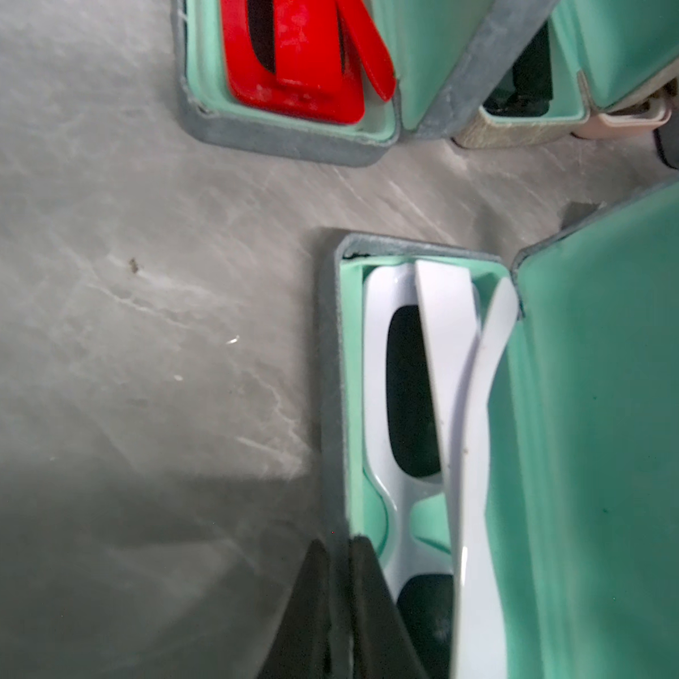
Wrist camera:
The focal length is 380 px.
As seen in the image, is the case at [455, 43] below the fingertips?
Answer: no
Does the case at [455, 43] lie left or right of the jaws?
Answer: right
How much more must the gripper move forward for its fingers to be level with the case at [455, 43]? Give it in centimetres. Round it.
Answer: approximately 5 centimetres
